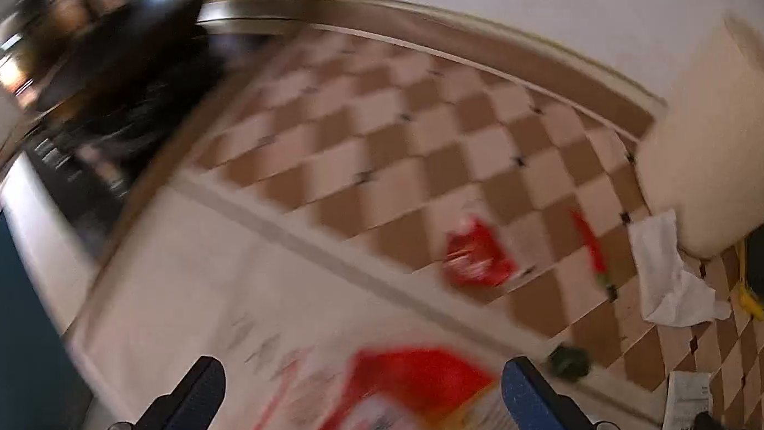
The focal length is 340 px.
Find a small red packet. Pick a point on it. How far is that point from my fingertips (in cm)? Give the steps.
Where the fingertips would meet: pixel (356, 344), depth ~ 13.1 cm
Small red packet: pixel (475, 253), depth ~ 26.4 cm
Ahead = object depth - fingertip depth = 26.4 - 13.1 = 13.3 cm
Right of the fingertips ~ 9.7 cm
Down from the fingertips ~ -3.8 cm
Straight-line distance = sqrt(ahead**2 + right**2 + down**2) = sqrt(13.3**2 + 9.7**2 + (-3.8)**2) = 16.9 cm
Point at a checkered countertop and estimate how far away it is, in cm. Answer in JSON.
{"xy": [415, 150], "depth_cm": 31.7}
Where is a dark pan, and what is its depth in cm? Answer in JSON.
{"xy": [128, 46], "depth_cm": 26.0}
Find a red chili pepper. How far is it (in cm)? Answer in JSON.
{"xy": [591, 244], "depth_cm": 25.7}
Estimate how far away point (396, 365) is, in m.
0.241
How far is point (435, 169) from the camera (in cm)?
30.7
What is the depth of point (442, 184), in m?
0.300
